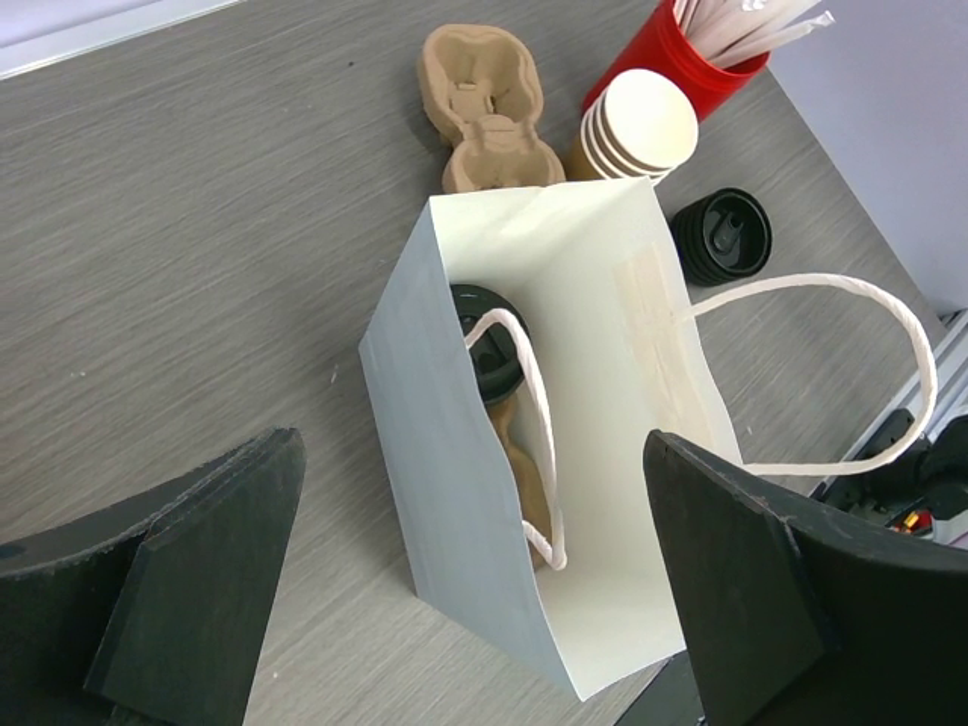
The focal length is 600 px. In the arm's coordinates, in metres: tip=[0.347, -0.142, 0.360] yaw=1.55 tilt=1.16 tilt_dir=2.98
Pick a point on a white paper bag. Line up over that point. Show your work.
White paper bag: at (583, 257)
Spot straight below the gripper: (340, 498)
Error right in the picture ~ 0.110 m
Error up in the picture ~ 0.129 m
Picture right, in the arm's axes = (cos(yaw), sin(yaw)) = (cos(1.55), sin(1.55)) = (0.021, 1.000)
Picture up, in the arm's axes = (-sin(yaw), cos(yaw)) = (-1.000, 0.021)
Move = error right * picture right + error up * picture up = 0.110 * (0.021, 1.000) + 0.129 * (-1.000, 0.021) = (-0.127, 0.113) m
Goal = tip + move = (0.347, -0.142) + (-0.127, 0.113) = (0.220, -0.029) m
Length of the move = sqrt((-0.127)**2 + 0.113**2) = 0.170 m
Lined up before the move (within 0.02 m)? 0.170 >= 0.02, so no
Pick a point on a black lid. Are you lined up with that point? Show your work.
Black lid: at (499, 371)
Spot straight below the gripper: (340, 498)
Error right in the picture ~ 0.082 m
Error up in the picture ~ 0.076 m
Picture right, in the arm's axes = (cos(yaw), sin(yaw)) = (cos(1.55), sin(1.55)) = (0.021, 1.000)
Picture up, in the arm's axes = (-sin(yaw), cos(yaw)) = (-1.000, 0.021)
Move = error right * picture right + error up * picture up = 0.082 * (0.021, 1.000) + 0.076 * (-1.000, 0.021) = (-0.074, 0.084) m
Goal = tip + move = (0.347, -0.142) + (-0.074, 0.084) = (0.273, -0.058) m
Length of the move = sqrt((-0.074)**2 + 0.084**2) = 0.112 m
Lined up (within 0.02 m)? 0.112 >= 0.02, so no
